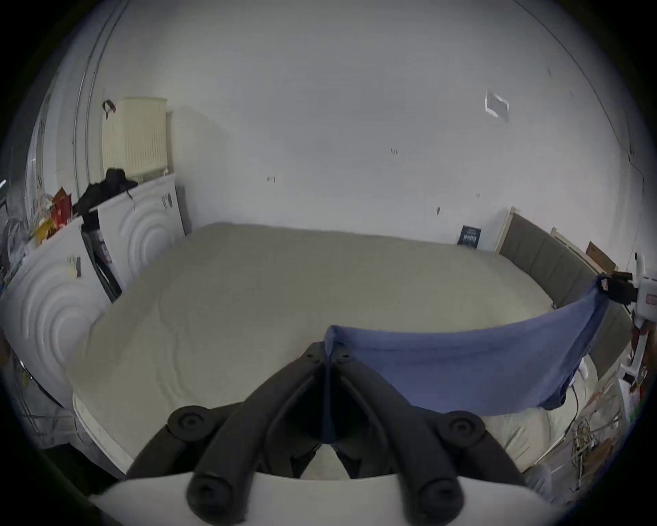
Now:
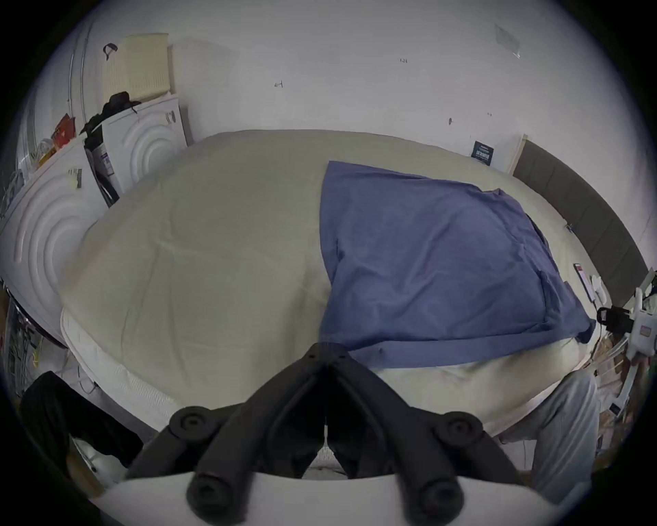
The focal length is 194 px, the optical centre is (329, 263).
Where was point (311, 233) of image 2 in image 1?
hidden
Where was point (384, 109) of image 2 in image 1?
[374, 206]
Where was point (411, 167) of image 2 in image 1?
[393, 298]
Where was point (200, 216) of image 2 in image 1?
[203, 372]
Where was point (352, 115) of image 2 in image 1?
[342, 213]
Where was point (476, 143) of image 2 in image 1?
[464, 228]
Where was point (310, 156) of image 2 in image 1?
[298, 292]
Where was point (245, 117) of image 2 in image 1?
[240, 208]
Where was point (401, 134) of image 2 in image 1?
[390, 230]
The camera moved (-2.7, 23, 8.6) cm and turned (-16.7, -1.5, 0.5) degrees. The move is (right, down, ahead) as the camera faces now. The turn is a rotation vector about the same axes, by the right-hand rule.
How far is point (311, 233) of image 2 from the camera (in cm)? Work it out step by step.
Same point in image 1: hidden, so can't triangulate
Depth ~ 28.3 cm
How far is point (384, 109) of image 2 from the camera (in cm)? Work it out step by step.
Same point in image 1: (374, 206)
Lens distortion: too large to triangulate
Depth ~ 80.0 cm
